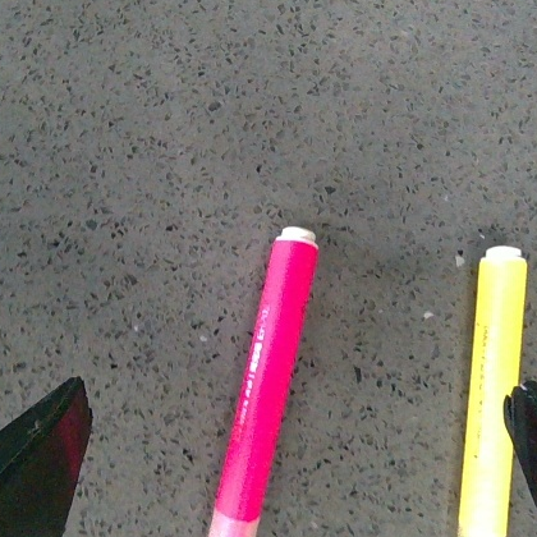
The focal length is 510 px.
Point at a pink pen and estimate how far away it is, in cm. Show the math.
Location: (271, 382)
Opposite edges: (238, 402), (283, 412)
Span in pixels = √((283 − 238)² + (412 − 402)²) = 46 px
Actual span ≈ 1.5 cm
Distance = focal length × actual span ÷ span in pixels = 510 × 1.5 ÷ 46 = 16.6 cm
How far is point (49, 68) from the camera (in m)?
0.179
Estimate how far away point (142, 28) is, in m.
0.183
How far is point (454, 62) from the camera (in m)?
0.188
